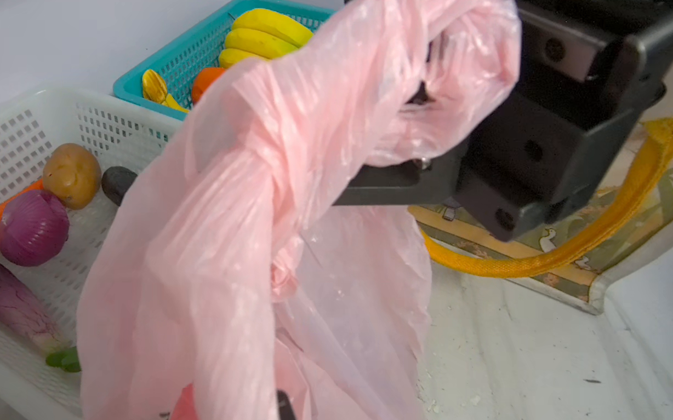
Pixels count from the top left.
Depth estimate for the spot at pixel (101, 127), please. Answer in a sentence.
That's 40.1 cm.
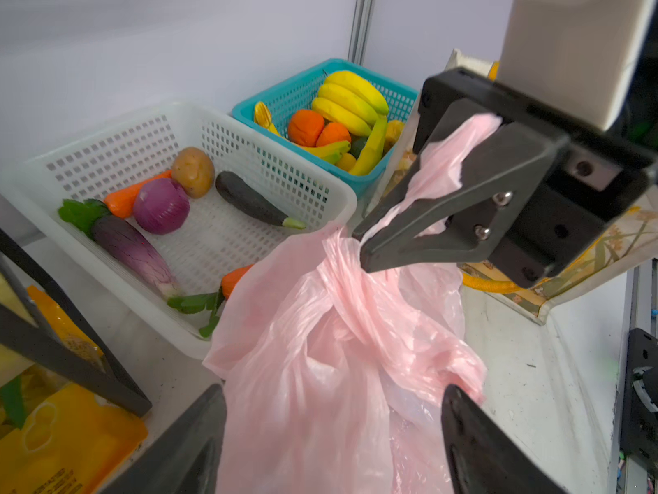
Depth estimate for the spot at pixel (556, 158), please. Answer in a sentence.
That's 10.9 cm.
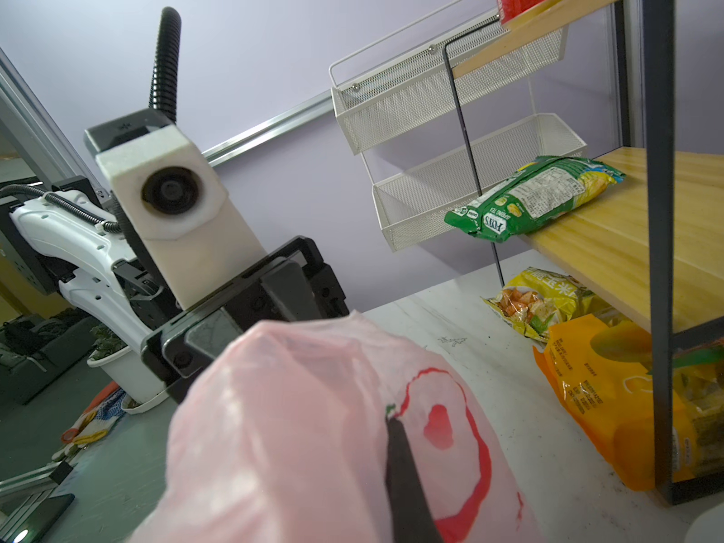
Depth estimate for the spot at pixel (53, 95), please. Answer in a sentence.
That's 60.4 cm.
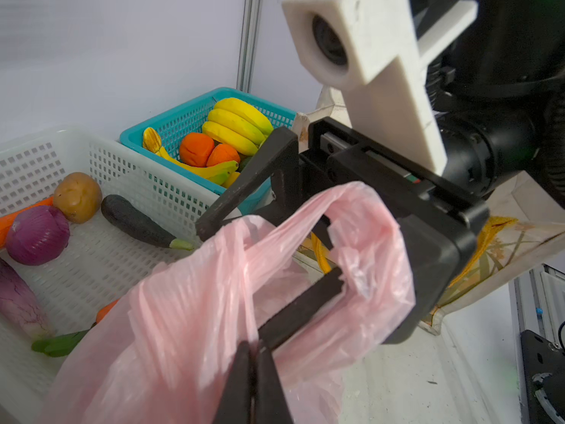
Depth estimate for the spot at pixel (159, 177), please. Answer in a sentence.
That's 36.3 cm.
